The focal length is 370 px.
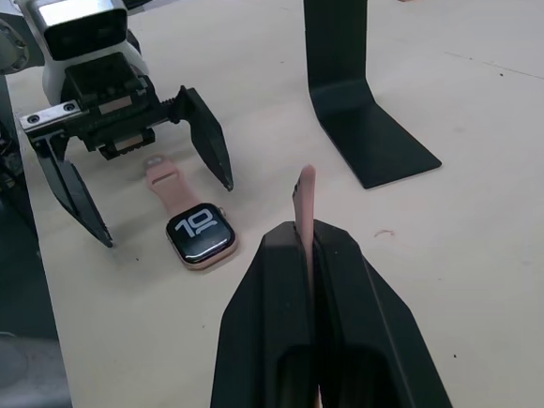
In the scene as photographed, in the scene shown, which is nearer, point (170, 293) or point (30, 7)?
point (30, 7)

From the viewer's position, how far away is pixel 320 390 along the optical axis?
7.0 centimetres

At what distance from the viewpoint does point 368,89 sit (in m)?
0.31

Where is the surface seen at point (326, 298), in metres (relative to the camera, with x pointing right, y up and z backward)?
(0.010, -0.017, -0.067)

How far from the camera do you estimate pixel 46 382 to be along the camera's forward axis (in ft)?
1.11

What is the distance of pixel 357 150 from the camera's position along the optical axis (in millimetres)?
264

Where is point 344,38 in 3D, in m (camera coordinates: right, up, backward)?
(0.056, 0.128, -0.282)

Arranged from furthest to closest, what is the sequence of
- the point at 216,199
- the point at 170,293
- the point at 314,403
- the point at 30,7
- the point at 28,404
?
the point at 28,404, the point at 216,199, the point at 170,293, the point at 30,7, the point at 314,403

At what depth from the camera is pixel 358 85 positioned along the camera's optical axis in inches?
12.14

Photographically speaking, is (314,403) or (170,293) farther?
(170,293)

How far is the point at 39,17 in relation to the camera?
15.7cm

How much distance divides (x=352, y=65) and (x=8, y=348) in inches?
15.92

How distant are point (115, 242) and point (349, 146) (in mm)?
172

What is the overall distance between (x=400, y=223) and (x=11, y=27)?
27.7 centimetres

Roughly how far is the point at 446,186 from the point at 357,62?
0.429 feet

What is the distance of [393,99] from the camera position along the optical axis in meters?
0.32

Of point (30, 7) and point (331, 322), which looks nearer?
point (331, 322)

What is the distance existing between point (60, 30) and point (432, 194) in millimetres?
217

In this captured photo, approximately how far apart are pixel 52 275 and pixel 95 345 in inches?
2.45

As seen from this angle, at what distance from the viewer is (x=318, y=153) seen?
27.3cm

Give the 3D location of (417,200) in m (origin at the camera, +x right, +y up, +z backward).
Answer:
(0.087, 0.002, -0.223)

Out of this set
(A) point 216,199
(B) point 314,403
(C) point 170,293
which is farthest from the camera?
(A) point 216,199

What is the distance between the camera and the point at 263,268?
0.238ft
